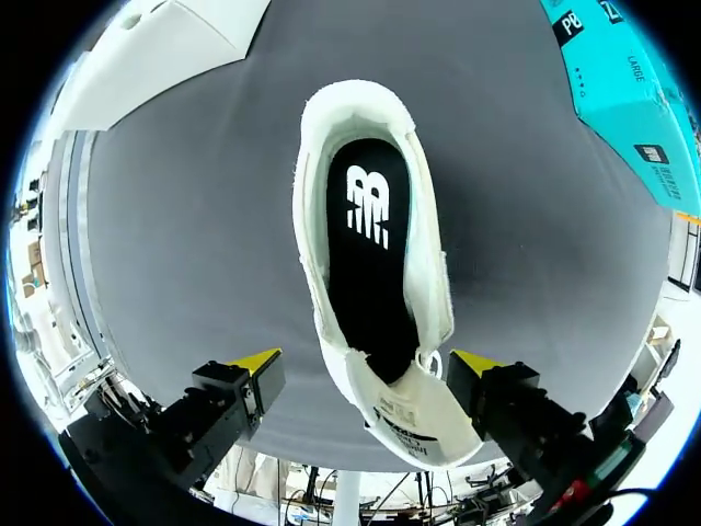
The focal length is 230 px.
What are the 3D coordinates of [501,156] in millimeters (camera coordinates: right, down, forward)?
(128, -108, 174)

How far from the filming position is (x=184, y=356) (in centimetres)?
26.4

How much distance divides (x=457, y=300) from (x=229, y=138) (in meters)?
0.285

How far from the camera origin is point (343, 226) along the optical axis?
0.162m

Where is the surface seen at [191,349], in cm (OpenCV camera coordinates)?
(-26.5, 12.0, 25.7)

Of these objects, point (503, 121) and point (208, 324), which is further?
point (208, 324)

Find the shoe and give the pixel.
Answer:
(421, 285)

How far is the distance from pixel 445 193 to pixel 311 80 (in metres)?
0.166

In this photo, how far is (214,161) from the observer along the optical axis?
0.591ft

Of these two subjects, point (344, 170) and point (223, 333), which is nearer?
point (344, 170)

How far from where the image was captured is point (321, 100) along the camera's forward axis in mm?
74

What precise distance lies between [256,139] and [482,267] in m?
0.252

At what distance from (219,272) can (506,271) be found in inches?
12.11

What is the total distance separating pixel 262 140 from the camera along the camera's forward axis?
176 millimetres

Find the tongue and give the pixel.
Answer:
(421,423)

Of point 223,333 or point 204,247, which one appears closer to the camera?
point 204,247

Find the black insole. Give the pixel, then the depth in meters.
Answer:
(366, 256), 0.169 meters

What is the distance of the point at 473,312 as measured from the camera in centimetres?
22.3

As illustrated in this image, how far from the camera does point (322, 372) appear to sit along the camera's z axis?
0.822ft

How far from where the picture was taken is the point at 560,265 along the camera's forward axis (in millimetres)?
204
